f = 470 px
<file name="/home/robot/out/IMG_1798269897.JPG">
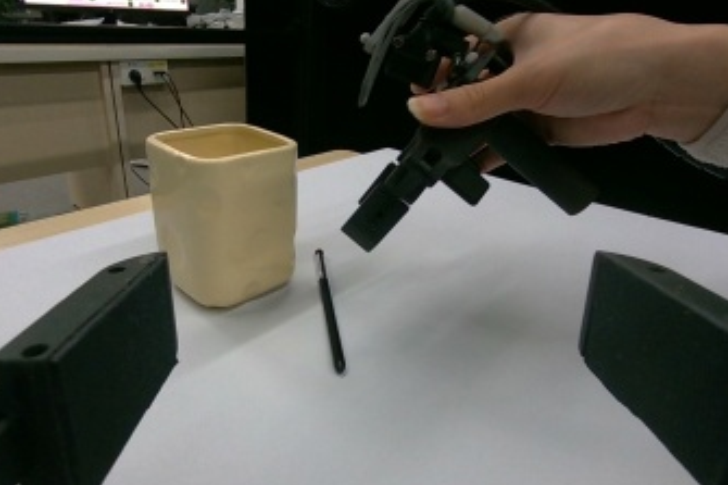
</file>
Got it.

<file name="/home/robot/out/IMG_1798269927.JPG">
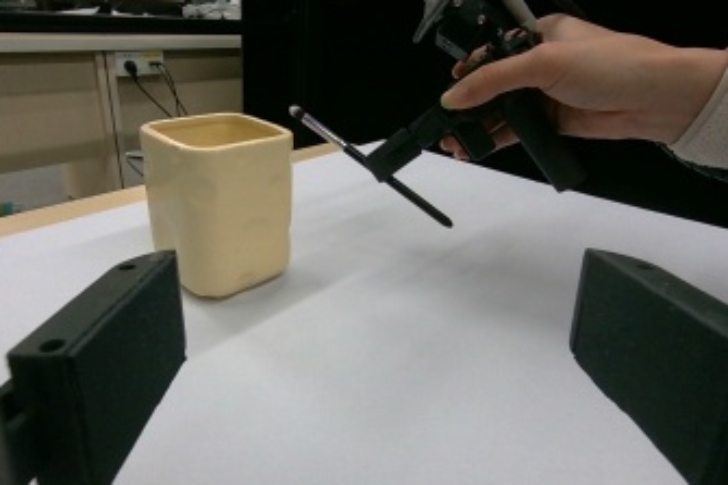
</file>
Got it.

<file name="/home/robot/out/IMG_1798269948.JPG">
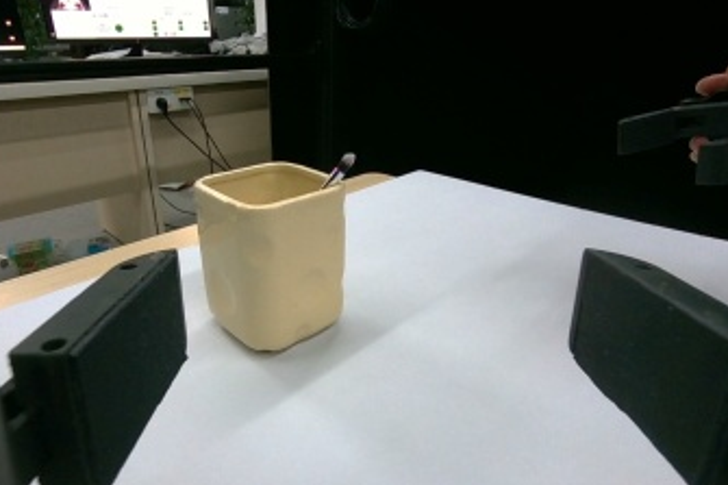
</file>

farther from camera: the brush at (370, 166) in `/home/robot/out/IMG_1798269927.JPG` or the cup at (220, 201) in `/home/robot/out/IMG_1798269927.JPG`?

the brush

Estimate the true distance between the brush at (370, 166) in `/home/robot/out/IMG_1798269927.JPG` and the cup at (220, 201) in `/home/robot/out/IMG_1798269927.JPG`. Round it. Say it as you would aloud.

twelve centimetres

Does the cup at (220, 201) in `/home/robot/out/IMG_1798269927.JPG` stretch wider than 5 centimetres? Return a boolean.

true

